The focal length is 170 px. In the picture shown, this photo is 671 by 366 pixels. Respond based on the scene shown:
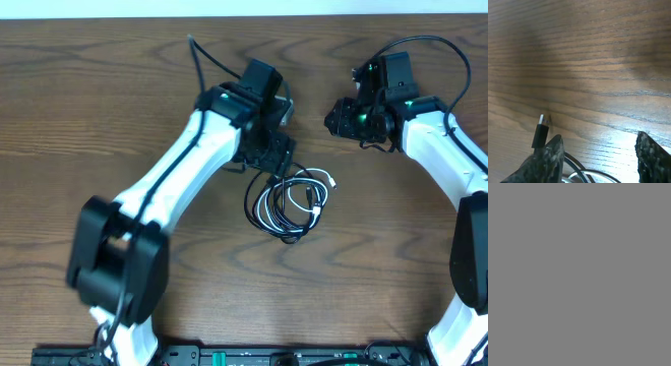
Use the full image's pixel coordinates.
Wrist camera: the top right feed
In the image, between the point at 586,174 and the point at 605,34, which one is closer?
the point at 605,34

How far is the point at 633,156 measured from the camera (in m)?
0.159

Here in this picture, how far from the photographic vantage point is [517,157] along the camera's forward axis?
24.9 cm

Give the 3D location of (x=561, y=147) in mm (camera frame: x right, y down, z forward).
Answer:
(-10, 30, 90)

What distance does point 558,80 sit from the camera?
200 mm

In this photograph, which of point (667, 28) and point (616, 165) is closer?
point (667, 28)

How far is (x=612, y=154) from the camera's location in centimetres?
17.0

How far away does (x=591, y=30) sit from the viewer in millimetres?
172

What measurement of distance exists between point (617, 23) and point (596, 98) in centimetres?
7.9

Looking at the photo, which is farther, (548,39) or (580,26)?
(548,39)

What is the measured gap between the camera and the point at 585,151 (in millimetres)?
187

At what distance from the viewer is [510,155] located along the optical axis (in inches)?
10.12

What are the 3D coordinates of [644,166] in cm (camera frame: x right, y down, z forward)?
(3.3, 3.8, 8.0)

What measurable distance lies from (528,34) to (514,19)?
0.033 meters

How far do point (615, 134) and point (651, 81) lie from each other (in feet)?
0.212

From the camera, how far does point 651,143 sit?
76 mm

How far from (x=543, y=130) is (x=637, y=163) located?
10.9cm
